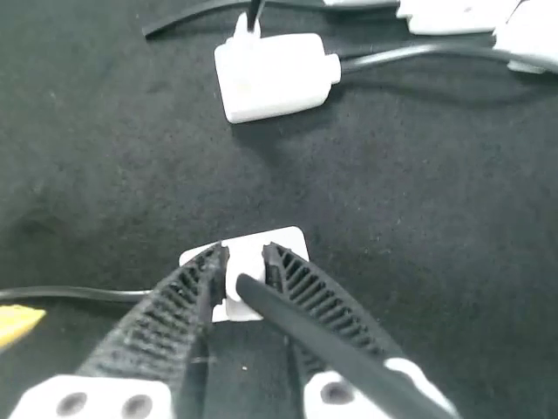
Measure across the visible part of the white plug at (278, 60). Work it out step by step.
Real size: about 4.9 cm
Opposite edges: (217, 73), (325, 52)
Size in pixels = sqrt((325 - 217)^2 + (73 - 52)^2) = 110 px
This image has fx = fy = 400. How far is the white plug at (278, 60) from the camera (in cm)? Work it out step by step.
Distance from the camera = focal length * real size / size in pixels = 400 * 4.9 / 110 = 17.8 cm
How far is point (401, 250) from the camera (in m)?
0.17
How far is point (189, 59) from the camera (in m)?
0.20
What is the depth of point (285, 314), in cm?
9.4
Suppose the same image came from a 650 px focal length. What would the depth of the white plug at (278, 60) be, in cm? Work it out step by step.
Distance from the camera = focal length * real size / size in pixels = 650 * 4.9 / 110 = 29.0 cm
